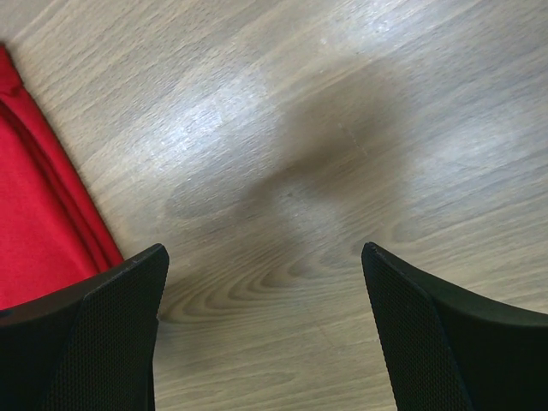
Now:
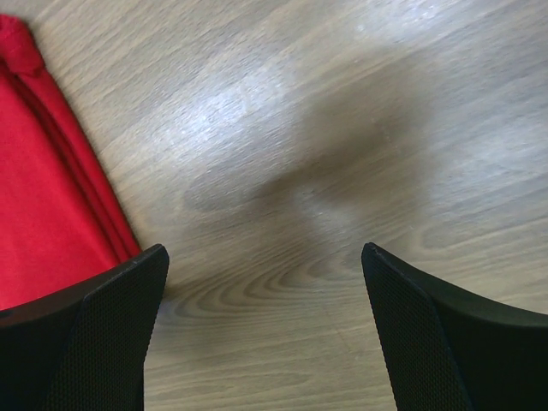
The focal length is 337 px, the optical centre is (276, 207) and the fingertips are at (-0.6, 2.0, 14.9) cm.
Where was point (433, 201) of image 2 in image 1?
[400, 198]
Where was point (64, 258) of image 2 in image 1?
[43, 270]
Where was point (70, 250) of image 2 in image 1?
[49, 263]
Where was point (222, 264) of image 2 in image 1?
[205, 268]
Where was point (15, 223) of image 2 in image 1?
out of view
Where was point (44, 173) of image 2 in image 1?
[22, 188]
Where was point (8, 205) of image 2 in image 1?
out of view
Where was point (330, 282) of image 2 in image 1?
[310, 281]
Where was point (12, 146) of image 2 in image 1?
out of view
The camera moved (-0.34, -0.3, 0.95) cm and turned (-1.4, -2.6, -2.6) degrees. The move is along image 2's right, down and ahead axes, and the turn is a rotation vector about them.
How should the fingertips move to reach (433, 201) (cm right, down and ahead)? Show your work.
Same point in image 1: (400, 198)
Lens distortion: small
With the camera's turn undone = (400, 198) rotated by (1.4, 2.6, 2.6) degrees = (418, 196)
Parallax in x = 418 − 433 = -15 px
Pixels from centre = 418 − 276 = 142 px
Depth = (focal length × move right − pixels from centre × move ahead) / parallax = (337 × (-0.34) − 142 × 0.95) / (-15) = (-114.58 − 134.9) / (-15) = -249.48 / (-15) = 16.6 cm
Right of the camera = (x − centre x) × depth / focal length = (433 − 276) × 16.6 / 337 = 7.7 cm
Down from the camera = (y − centre y) × depth / focal length = (201 − 207) × 16.6 / 337 = -0.3 cm
Offset = (right, down, depth) − fingertips = (7.7, -0.3, 16.6) − (-0.6, 2.0, 14.9) = (8.3, -2.3, 1.7) cm
Would the fingertips close on that exact spot? no
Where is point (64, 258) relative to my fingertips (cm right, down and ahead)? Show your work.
Same point in image 1: (43, 270)
Lens distortion: small
With the camera's turn undone = (43, 270) rotated by (1.4, 2.6, 2.6) degrees = (63, 250)
Parallax in y = 250 − 258 = -8 px, too small to triangulate
Depth ≈ 22.6 cm
Right of the camera ≈ -14.4 cm
Down from the camera ≈ 3.5 cm
Offset = (right, down, depth) − fingertips = (-14.4, 3.5, 22.6) − (-0.6, 2.0, 14.9) = (-13.8, 1.5, 7.7) cm
Would the fingertips close on that exact spot? no
